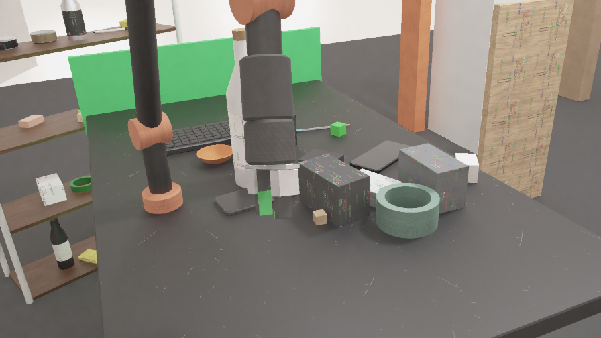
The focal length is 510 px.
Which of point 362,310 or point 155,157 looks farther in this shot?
point 155,157

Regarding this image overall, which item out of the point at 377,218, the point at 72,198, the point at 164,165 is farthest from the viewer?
the point at 72,198

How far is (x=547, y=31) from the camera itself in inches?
79.92

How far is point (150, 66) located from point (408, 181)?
0.49 m

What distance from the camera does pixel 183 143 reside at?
119.7 centimetres

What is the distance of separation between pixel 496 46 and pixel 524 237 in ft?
4.43

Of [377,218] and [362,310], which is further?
[377,218]

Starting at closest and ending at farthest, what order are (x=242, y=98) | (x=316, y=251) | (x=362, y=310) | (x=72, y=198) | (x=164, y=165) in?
(x=242, y=98) → (x=362, y=310) → (x=316, y=251) → (x=164, y=165) → (x=72, y=198)

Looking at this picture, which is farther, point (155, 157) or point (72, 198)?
point (72, 198)

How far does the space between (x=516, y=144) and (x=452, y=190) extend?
1493mm

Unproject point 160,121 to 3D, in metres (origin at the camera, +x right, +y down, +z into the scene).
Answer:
(-0.241, -0.083, 0.879)

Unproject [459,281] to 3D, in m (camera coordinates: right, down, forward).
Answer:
(0.224, 0.158, 0.717)

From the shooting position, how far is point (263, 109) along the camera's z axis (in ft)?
1.89

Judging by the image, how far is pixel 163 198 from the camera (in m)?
0.92

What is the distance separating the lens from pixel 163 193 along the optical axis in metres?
0.93

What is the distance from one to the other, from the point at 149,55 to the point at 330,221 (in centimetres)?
40.1

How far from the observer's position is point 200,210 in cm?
93.8

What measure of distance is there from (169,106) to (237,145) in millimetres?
622

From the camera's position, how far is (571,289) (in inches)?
27.18

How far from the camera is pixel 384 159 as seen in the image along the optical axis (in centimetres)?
108.2

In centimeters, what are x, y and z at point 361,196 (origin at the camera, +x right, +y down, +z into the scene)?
(10.4, 4.7, 86.5)

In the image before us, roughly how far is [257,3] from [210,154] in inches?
24.77

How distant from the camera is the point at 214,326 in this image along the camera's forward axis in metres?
0.66
